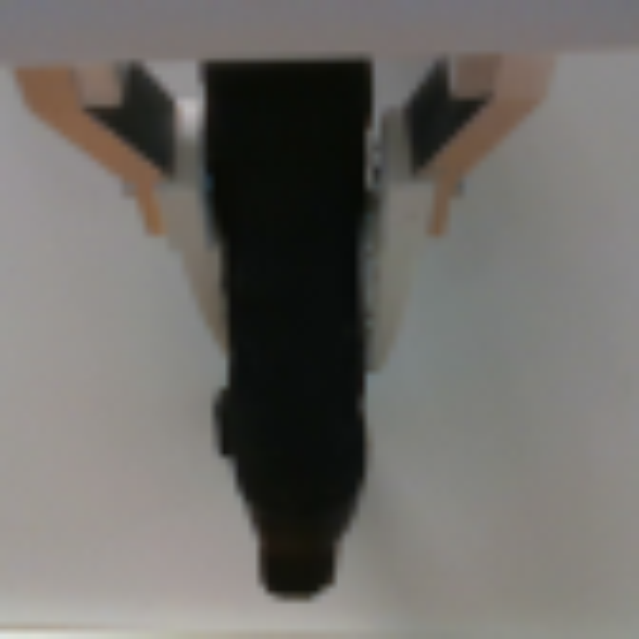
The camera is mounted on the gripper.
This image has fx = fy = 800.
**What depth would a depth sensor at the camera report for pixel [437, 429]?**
Around 13.4 inches

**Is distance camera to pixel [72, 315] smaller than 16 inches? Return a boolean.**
True

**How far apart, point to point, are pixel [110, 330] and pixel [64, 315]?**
Around 0.8 inches

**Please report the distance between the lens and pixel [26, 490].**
Around 13.4 inches

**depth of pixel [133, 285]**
Around 12.7 inches

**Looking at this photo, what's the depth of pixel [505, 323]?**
Around 13.0 inches

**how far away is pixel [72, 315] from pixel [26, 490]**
Around 3.1 inches

